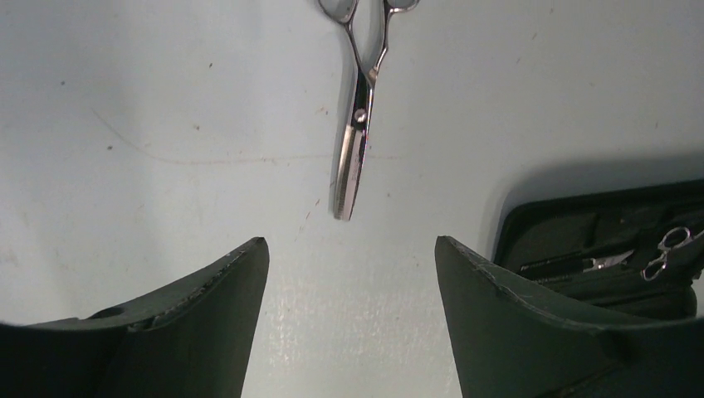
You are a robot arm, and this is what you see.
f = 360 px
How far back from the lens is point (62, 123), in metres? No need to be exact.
0.18 metres, roughly.
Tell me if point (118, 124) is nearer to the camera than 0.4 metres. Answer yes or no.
Yes
